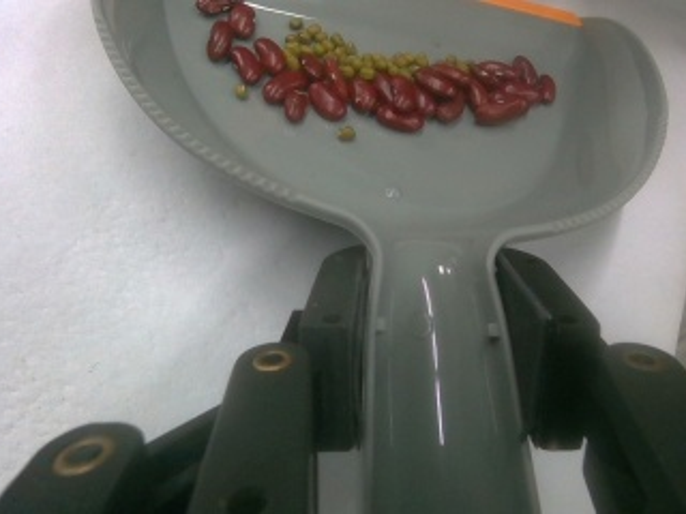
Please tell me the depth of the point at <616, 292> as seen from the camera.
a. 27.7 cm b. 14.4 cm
b. 14.4 cm
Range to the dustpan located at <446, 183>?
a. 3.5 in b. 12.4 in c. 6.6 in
c. 6.6 in
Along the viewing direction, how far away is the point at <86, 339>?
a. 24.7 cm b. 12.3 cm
b. 12.3 cm
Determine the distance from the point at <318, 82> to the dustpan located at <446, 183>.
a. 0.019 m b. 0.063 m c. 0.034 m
b. 0.063 m
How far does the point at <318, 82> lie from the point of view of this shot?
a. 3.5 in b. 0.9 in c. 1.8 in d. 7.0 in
d. 7.0 in
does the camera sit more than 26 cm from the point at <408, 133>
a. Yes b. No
b. No
